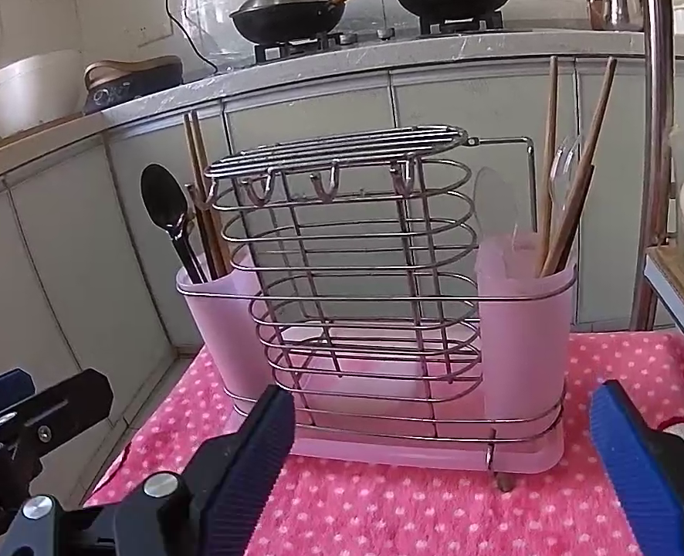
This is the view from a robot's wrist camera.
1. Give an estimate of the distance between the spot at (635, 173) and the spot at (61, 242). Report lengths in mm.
1337 millimetres
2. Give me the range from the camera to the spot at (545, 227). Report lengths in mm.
264 millimetres
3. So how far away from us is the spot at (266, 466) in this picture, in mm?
105 millimetres
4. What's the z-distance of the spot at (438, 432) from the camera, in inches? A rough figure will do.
12 inches
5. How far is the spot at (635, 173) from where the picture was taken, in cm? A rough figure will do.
90 centimetres
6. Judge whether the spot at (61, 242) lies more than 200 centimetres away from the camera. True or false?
False
